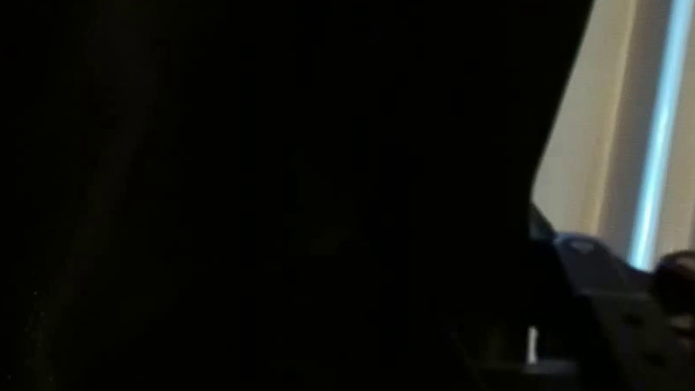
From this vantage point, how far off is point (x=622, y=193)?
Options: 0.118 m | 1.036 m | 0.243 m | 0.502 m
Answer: 0.243 m
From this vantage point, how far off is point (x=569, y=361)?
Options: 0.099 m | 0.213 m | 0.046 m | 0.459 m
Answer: 0.099 m
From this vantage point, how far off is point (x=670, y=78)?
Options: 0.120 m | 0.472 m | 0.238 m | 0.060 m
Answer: 0.238 m
